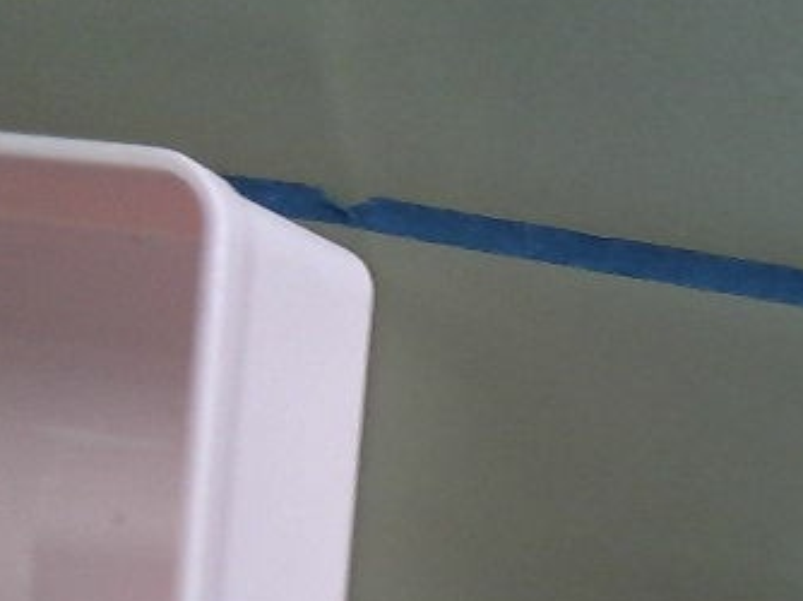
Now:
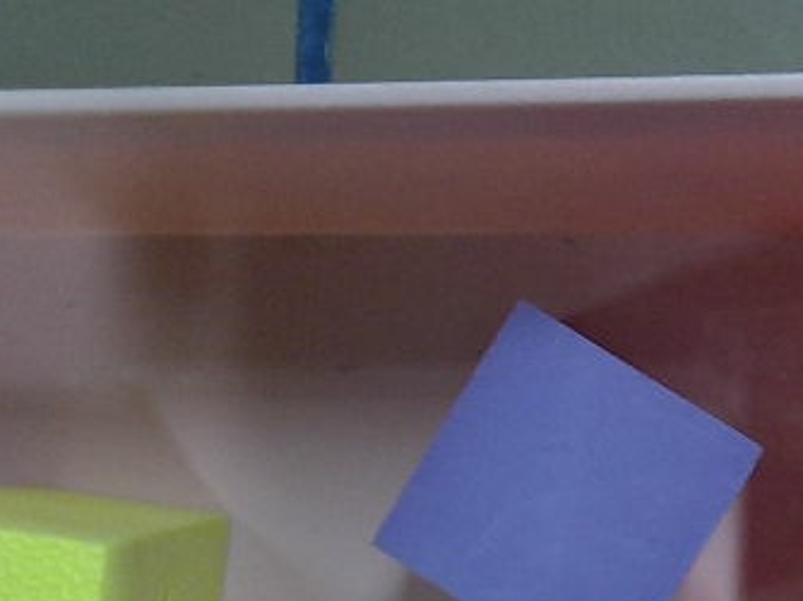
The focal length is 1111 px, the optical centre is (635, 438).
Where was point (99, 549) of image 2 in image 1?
out of view
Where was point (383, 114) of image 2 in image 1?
out of view
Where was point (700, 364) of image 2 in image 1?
hidden
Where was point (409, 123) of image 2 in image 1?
out of view
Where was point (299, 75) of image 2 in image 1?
out of view
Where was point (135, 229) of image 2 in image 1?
out of view
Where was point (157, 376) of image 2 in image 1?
out of view
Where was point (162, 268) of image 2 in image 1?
out of view
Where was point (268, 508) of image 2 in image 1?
out of view
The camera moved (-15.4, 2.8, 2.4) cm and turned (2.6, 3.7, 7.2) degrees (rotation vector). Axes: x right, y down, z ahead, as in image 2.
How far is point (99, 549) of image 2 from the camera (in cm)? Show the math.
Same point in image 1: out of view, so can't triangulate
Depth ≈ 23.9 cm
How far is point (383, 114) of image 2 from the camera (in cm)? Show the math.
Same point in image 1: out of view, so can't triangulate
Depth ≈ 19.7 cm
